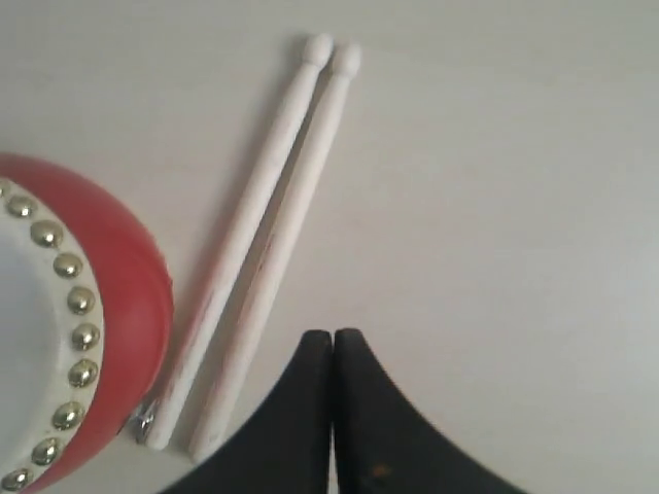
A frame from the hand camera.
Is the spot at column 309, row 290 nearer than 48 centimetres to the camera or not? Yes
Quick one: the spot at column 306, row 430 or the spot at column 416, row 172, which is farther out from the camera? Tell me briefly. My answer is the spot at column 416, row 172.
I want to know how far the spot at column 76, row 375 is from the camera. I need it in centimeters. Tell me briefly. The camera is 18.8 centimetres from the spot at column 76, row 375.
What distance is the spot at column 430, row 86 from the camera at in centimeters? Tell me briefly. Close to 27.9 centimetres.
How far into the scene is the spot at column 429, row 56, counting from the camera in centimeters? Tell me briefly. Maybe 27.9 centimetres.
